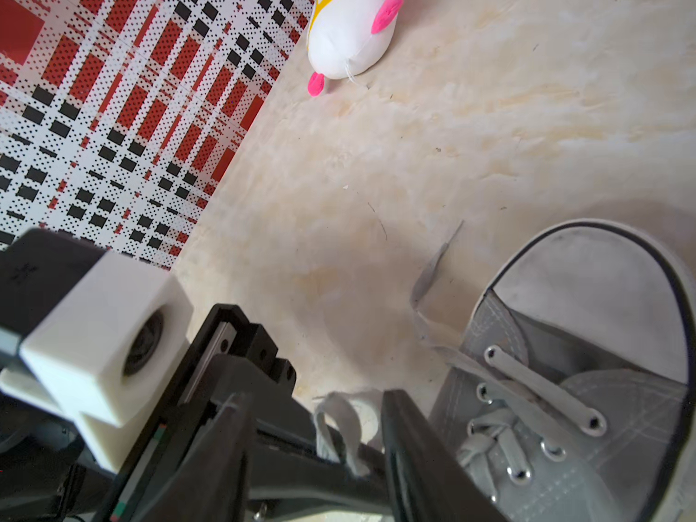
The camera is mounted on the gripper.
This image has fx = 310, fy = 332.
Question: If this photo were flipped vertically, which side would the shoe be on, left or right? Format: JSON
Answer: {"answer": "right"}

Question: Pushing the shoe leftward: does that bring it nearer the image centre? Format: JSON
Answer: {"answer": "yes"}

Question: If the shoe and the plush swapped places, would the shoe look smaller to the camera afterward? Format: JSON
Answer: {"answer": "yes"}

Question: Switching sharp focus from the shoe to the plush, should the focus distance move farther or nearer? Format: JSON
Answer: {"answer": "farther"}

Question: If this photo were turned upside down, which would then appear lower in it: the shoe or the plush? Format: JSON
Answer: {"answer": "the plush"}

